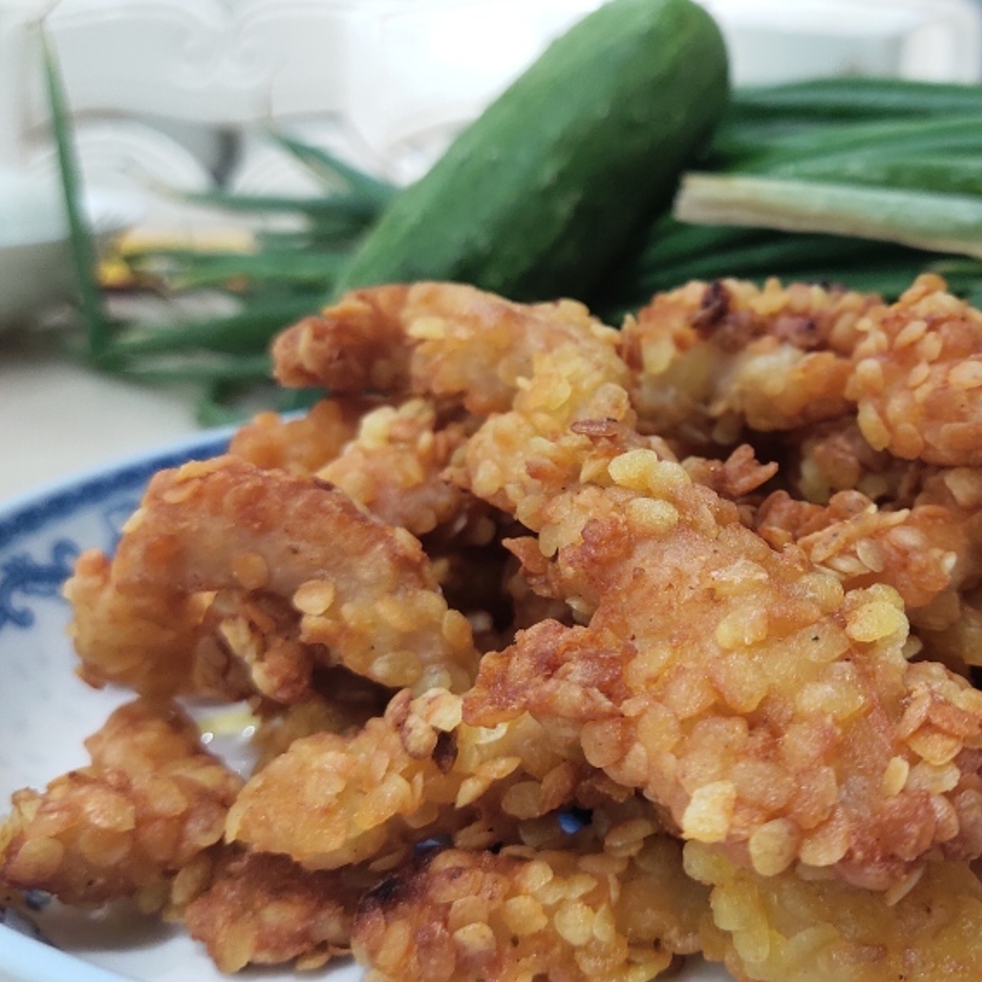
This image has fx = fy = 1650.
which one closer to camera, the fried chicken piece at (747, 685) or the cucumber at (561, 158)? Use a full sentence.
Checking the fried chicken piece at (747, 685) against the cucumber at (561, 158), the one with less depth is the fried chicken piece.
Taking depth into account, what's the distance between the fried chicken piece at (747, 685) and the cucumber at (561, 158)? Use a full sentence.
The segment joining the fried chicken piece at (747, 685) and the cucumber at (561, 158) has a length of 20.3 centimetres.
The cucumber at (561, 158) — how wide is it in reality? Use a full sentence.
Side to side, the width of the cucumber at (561, 158) is about 4.4 centimetres.
